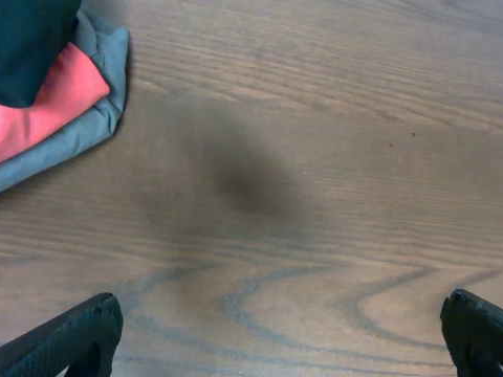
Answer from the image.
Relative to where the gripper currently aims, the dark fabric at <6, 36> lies 16.1 cm to the left and 6.6 cm up.
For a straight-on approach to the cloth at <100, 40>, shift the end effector 17.6 cm to the left and 5.8 cm up.
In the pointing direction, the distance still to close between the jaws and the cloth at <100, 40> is 28.1 cm.
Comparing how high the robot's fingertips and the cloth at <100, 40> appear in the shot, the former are lower.
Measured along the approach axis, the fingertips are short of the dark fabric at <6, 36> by 14.4 cm.
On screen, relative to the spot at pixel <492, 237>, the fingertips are lower.
